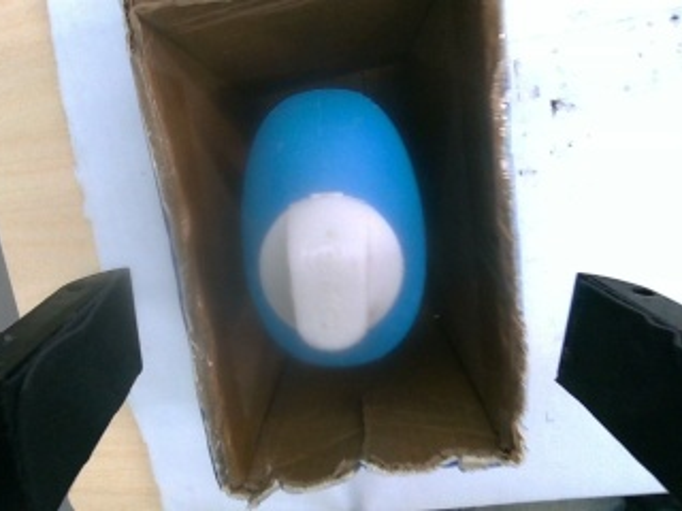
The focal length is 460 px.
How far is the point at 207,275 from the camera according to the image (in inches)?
5.83

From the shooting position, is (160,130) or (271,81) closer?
(160,130)

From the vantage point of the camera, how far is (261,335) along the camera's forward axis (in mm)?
198

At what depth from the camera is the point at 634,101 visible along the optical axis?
0.926 ft

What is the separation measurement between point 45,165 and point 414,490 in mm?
346

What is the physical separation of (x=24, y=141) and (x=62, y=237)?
0.073 meters

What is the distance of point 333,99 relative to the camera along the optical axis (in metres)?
0.136

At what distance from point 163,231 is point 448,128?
0.213 m

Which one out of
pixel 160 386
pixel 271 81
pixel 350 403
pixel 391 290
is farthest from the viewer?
pixel 160 386

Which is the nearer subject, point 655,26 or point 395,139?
point 395,139

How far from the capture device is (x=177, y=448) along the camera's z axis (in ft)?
1.063

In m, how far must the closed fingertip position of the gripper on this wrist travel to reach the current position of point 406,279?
0.016

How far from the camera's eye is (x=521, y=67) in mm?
280

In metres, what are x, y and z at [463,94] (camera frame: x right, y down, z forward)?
(0.038, -0.050, 0.148)

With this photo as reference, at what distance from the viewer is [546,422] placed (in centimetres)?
31.3

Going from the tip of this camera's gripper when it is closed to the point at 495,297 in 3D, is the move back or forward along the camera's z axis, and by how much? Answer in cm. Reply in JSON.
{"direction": "forward", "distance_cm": 2.5}

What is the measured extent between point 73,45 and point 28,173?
0.314 feet

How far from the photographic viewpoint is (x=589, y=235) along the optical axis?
294 mm

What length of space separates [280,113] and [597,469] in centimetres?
31.7

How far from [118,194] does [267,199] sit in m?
0.230

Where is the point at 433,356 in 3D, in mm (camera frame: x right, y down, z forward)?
(41, 45, 210)

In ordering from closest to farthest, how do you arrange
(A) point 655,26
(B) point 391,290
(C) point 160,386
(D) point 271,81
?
1. (B) point 391,290
2. (D) point 271,81
3. (A) point 655,26
4. (C) point 160,386

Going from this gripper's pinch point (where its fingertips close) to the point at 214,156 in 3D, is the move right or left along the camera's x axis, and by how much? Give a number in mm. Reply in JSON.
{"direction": "left", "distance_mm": 48}

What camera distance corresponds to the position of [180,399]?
0.319 m

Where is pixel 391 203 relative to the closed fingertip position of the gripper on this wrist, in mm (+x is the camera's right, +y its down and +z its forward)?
(13, -21, 7)

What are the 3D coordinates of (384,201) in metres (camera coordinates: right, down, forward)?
(0.011, -0.014, 0.120)

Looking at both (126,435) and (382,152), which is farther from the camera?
(126,435)
